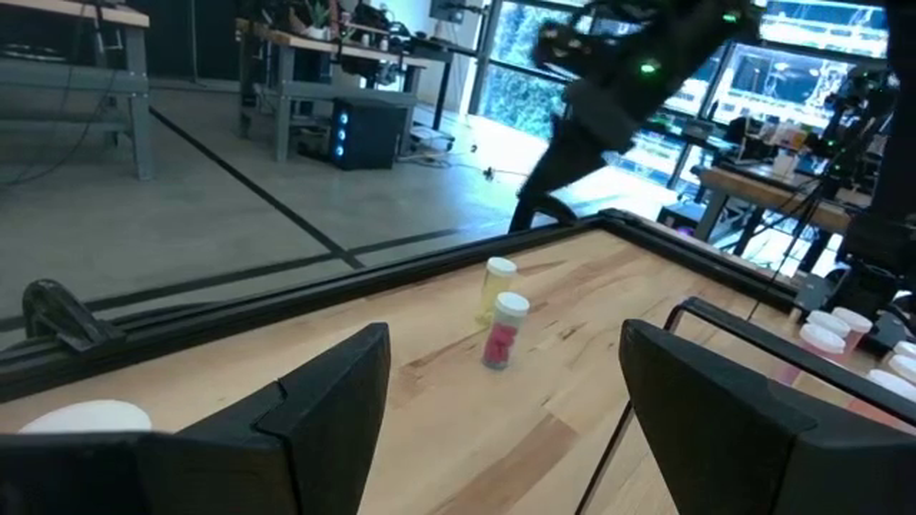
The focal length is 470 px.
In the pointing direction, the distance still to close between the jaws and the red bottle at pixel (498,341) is 241 mm.
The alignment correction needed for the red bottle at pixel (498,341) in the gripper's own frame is 19 mm to the right and 137 mm down.
